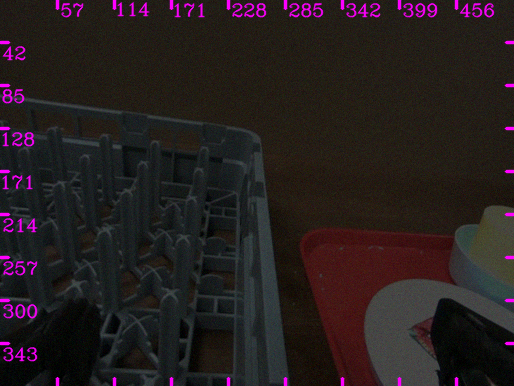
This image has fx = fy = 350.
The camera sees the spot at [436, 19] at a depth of 0.526 m.
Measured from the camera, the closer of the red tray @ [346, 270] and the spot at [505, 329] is the spot at [505, 329].
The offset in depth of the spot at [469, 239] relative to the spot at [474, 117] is -0.223 m.
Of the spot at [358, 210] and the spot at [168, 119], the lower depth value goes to the spot at [168, 119].
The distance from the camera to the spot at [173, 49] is 0.542 m.
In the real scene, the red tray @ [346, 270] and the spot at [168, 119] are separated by 0.269 m, point to point.
